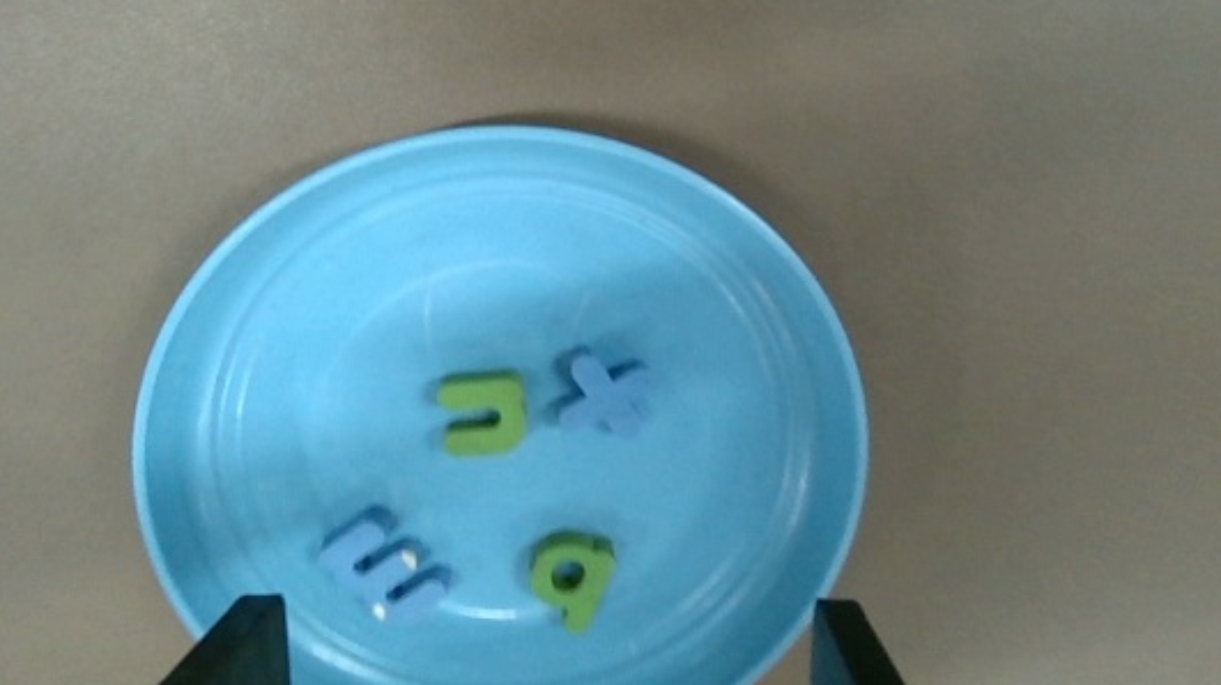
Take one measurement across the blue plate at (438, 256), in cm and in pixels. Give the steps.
Real size: about 19.7 cm
Edges: (134, 450), (865, 450)
Size in the image = 865 - 134 = 731 px
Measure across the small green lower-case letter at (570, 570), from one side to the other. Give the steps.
Real size: about 2.5 cm
Edges: (555, 604), (587, 533)
Size in the image = sqrt((587 - 555)^2 + (604 - 533)^2) = 78 px
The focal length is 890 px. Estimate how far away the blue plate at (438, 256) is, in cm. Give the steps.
Depth = focal length * real size / size in the image = 890 * 19.7 / 731 = 24.0 cm
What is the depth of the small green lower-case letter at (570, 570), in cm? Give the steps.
Depth = focal length * real size / size in the image = 890 * 2.5 / 78 = 28.5 cm
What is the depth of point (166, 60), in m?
0.228
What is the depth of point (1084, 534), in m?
0.303
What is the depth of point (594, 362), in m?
0.253
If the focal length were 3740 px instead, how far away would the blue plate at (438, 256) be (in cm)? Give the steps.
Depth = focal length * real size / size in the image = 3740 * 19.7 / 731 = 100.8 cm
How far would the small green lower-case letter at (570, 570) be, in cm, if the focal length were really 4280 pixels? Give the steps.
Depth = focal length * real size / size in the image = 4280 * 2.5 / 78 = 137.2 cm
